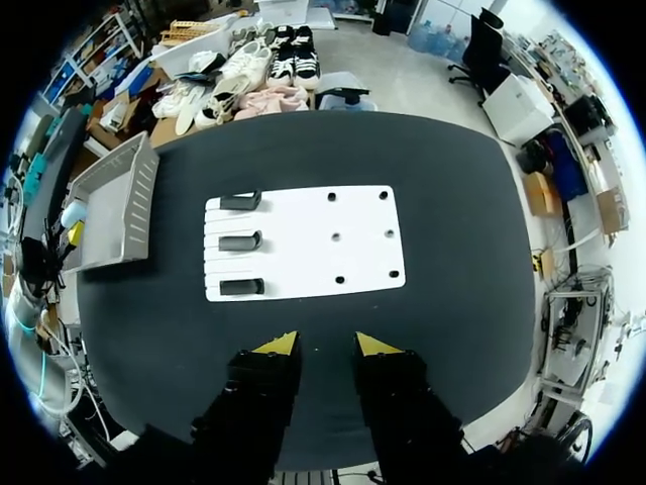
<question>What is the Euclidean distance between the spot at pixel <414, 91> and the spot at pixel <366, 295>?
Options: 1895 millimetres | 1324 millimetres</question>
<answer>1895 millimetres</answer>
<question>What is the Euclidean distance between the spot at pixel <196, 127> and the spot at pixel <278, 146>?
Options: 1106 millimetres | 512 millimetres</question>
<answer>512 millimetres</answer>
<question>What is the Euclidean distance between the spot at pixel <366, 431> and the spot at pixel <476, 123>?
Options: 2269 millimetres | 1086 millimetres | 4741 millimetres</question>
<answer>2269 millimetres</answer>
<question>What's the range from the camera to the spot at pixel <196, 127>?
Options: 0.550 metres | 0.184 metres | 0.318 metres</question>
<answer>0.550 metres</answer>
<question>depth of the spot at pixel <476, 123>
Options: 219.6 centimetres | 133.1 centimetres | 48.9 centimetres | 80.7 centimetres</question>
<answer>133.1 centimetres</answer>
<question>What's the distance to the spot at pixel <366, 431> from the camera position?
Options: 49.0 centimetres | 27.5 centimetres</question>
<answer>27.5 centimetres</answer>
